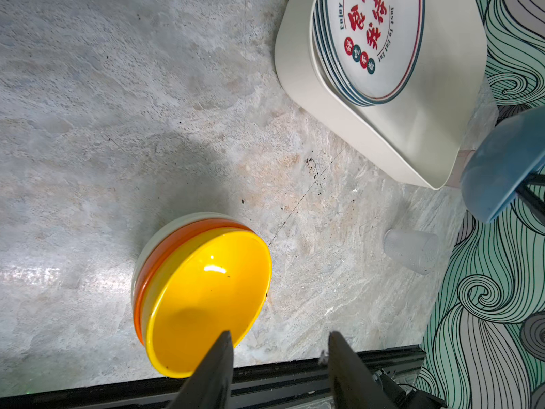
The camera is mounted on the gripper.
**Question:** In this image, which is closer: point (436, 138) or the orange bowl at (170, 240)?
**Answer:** the orange bowl at (170, 240)

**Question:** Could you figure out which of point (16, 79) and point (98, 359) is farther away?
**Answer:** point (98, 359)

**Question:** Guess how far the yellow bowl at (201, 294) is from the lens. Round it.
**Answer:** about 0.21 m

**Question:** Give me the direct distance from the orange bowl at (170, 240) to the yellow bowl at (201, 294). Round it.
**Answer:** about 0.08 m

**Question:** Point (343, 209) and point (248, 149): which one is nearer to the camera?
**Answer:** point (248, 149)

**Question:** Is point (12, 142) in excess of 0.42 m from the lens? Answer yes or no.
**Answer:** no

